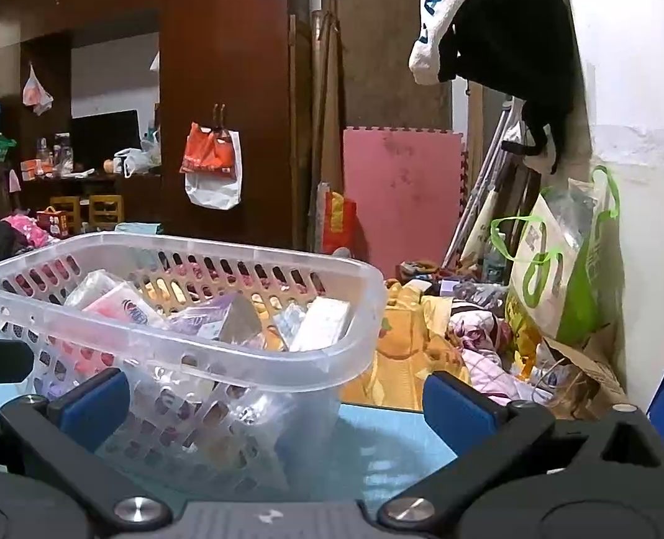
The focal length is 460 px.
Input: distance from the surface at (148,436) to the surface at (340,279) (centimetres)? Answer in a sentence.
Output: The vector from the surface at (148,436) to the surface at (340,279) has a length of 19.1 cm.
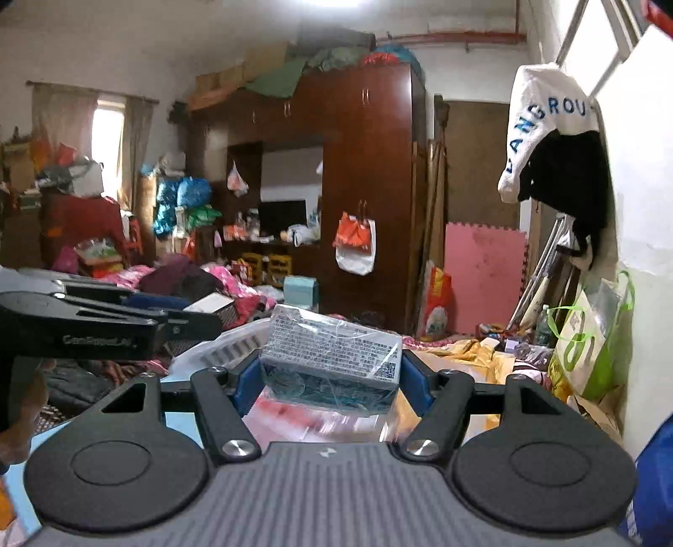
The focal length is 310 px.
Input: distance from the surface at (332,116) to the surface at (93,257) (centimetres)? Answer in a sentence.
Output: The vector from the surface at (332,116) to the surface at (93,257) has a length of 248.1 cm.
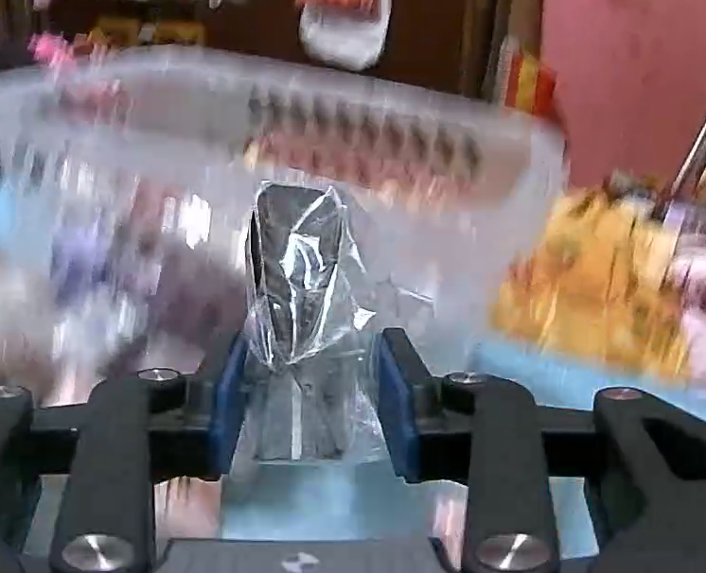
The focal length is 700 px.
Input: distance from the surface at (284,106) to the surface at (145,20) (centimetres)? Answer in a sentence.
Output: The vector from the surface at (284,106) to the surface at (145,20) has a length of 270.9 cm.
